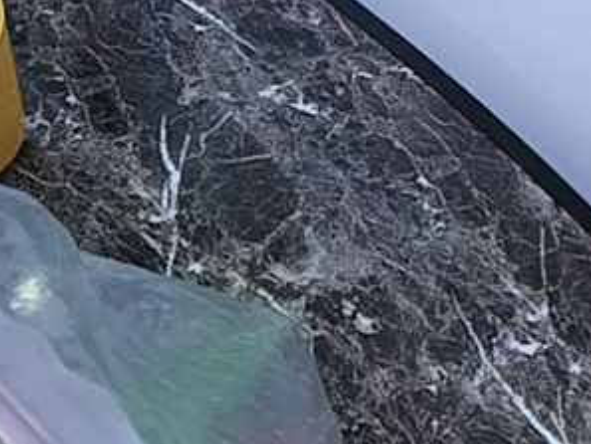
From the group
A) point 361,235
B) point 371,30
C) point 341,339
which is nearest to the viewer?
point 341,339

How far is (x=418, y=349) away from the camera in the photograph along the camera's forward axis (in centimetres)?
40.7

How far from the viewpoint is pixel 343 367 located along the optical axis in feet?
1.30

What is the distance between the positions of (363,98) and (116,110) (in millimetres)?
174

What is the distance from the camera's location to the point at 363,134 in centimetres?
46.9

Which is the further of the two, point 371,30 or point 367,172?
point 371,30

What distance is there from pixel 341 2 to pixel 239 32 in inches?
3.70

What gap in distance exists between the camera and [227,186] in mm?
440

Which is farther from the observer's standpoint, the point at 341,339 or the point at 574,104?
the point at 574,104

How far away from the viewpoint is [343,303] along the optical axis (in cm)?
41.4

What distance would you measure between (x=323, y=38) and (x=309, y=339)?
231mm

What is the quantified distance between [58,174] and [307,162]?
166 mm

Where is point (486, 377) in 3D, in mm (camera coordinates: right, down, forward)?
(120, 94, 404)

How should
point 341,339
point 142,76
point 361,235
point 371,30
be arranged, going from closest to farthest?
point 341,339 → point 361,235 → point 142,76 → point 371,30

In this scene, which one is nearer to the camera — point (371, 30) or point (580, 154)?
point (580, 154)

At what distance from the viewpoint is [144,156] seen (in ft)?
1.45

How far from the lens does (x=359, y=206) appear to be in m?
0.44

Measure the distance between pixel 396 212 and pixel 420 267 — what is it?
1.59 inches

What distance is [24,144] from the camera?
1.435 ft

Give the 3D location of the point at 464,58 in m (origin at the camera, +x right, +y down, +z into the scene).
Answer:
(0.130, -0.122, 0.498)

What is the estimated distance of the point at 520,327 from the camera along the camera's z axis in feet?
1.38

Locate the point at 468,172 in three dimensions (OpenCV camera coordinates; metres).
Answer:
(0.121, -0.035, 0.466)

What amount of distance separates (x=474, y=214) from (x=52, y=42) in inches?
12.96
